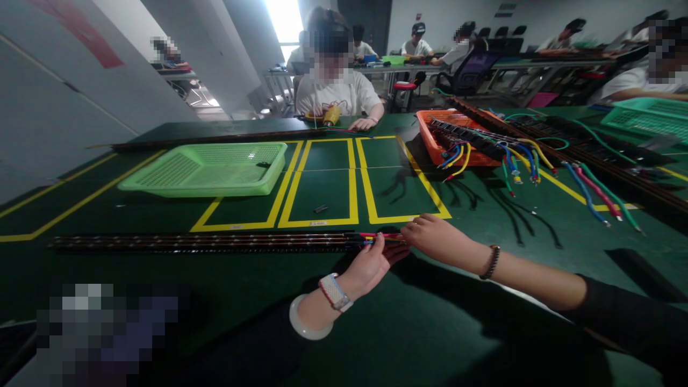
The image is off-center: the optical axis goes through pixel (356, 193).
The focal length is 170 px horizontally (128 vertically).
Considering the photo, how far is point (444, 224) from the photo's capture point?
0.28 metres

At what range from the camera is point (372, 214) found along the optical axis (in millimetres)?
424

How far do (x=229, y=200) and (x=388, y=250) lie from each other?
0.45m

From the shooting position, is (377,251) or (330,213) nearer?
(377,251)

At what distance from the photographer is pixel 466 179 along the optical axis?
20.35 inches

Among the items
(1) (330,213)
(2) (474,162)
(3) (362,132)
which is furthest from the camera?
(3) (362,132)

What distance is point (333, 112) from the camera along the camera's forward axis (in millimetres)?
813

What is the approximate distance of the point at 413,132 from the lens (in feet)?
2.51

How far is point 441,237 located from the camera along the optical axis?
262 mm

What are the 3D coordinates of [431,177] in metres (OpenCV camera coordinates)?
(0.234, -0.067, 0.526)

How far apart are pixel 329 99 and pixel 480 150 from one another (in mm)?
902

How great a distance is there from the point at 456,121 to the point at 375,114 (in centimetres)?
37.1

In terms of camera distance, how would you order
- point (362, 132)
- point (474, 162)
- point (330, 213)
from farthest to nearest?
point (362, 132) > point (474, 162) > point (330, 213)

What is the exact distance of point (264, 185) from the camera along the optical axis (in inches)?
17.27

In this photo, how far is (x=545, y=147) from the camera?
413 millimetres

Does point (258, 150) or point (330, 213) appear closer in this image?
point (330, 213)

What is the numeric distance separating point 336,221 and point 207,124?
1.02 metres

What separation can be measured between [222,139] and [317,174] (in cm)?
53.1

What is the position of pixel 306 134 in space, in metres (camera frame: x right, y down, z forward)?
(-0.218, -0.342, 0.739)

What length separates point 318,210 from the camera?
1.401 ft

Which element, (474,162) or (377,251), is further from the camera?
(474,162)

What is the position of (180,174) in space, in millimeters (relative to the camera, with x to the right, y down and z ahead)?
(-557, -81, 533)

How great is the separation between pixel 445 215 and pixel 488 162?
0.33 metres
